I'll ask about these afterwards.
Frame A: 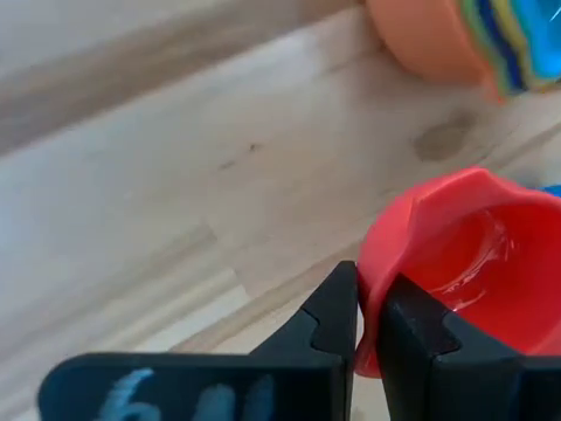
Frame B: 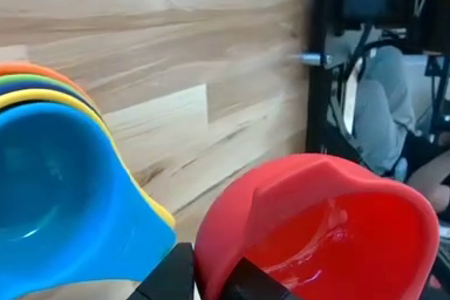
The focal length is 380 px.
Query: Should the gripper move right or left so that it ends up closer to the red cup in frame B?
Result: right
